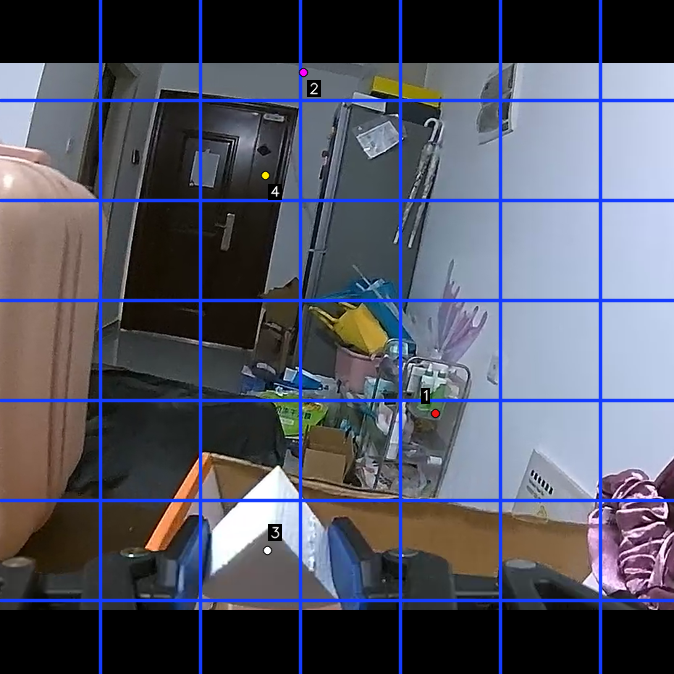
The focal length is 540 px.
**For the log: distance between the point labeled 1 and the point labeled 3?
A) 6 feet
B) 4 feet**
A

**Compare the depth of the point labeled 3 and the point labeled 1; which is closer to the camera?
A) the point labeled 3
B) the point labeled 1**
A

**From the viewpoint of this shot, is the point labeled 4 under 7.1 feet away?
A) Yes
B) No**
B

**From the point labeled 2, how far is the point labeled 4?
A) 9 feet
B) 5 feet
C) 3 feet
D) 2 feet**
C

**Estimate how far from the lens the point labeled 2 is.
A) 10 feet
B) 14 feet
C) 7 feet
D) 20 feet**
B

